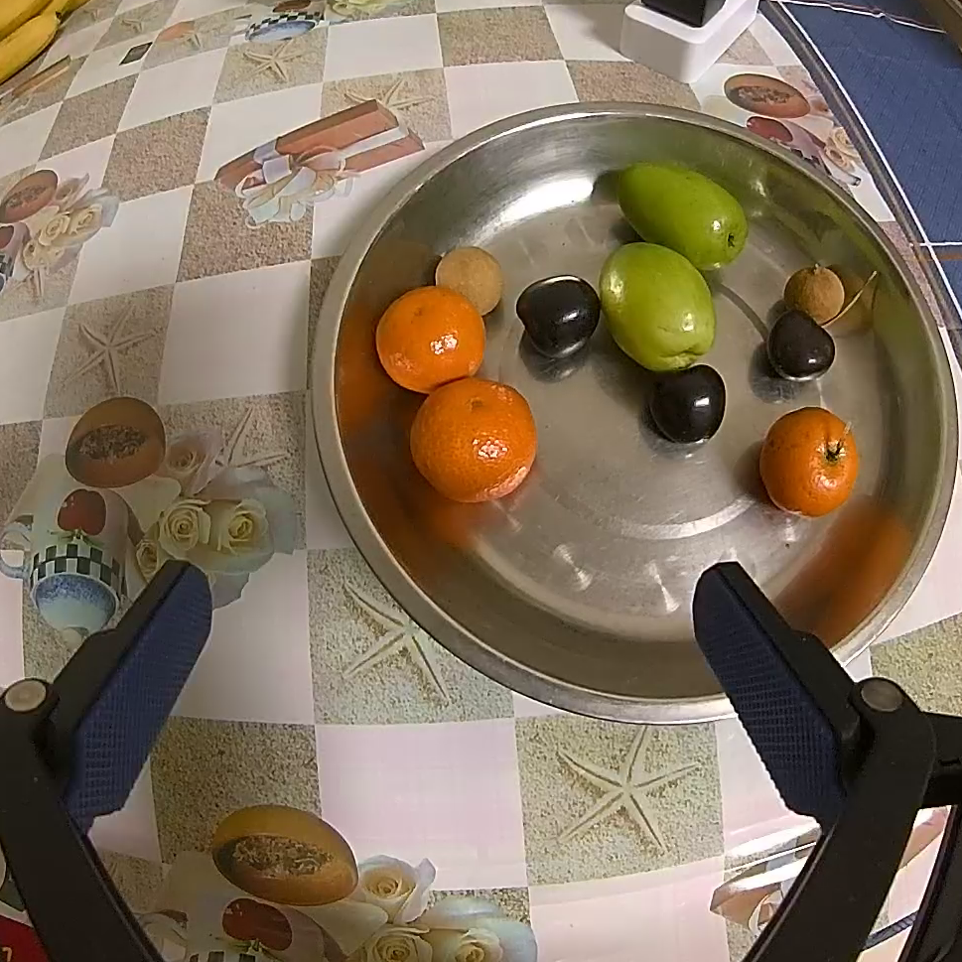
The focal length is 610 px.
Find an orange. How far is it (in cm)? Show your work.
Pixel: (476, 443)
Opposite edges: (410, 440), (535, 440)
Span in the image = 535 - 410 = 125 px
Physical span ≈ 3.9 cm
Depth = focal length * physical span / span in the image = 610 * 3.9 / 125 = 19.0 cm
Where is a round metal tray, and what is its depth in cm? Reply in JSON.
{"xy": [558, 586], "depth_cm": 19.4}
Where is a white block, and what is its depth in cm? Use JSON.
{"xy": [657, 40], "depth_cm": 27.2}
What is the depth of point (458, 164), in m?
0.229
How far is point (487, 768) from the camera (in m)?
0.171
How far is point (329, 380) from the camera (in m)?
0.195
